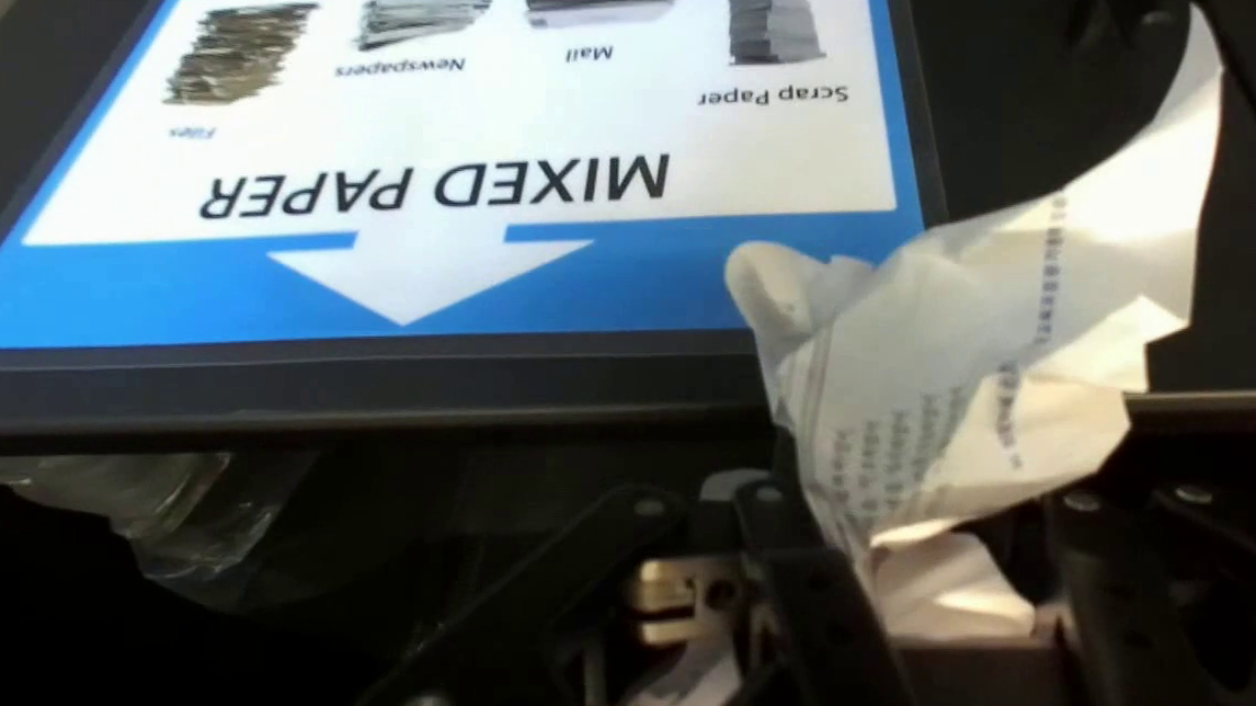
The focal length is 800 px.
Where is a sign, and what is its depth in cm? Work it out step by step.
Position in the image: (420, 141)
Edges: (66, 151), (906, 126)
Span in pixels = sqrt((906 - 66)^2 + (151 - 126)^2) = 840 px
True span: about 26.9 cm
Depth = focal length * true span / span in pixels = 800 * 26.9 / 840 = 25.6 cm
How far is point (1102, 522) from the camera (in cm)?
11.8
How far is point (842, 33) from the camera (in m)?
0.259
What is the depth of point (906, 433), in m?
0.133
